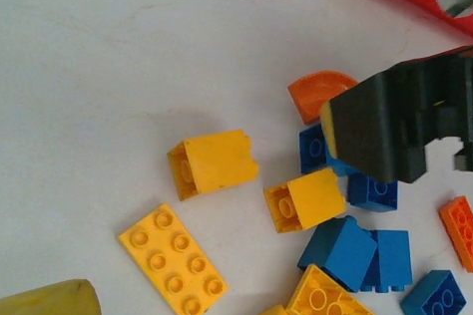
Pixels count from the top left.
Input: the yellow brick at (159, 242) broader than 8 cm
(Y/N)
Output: N
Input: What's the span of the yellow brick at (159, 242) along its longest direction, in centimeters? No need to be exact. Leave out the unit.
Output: 6
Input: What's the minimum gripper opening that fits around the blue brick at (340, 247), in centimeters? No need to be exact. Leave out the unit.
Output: 4
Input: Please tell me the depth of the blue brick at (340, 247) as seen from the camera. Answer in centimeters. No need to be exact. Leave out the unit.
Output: 25
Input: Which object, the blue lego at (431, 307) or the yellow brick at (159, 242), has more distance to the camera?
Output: blue lego
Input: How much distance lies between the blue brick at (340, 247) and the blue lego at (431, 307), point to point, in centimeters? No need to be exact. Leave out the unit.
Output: 11
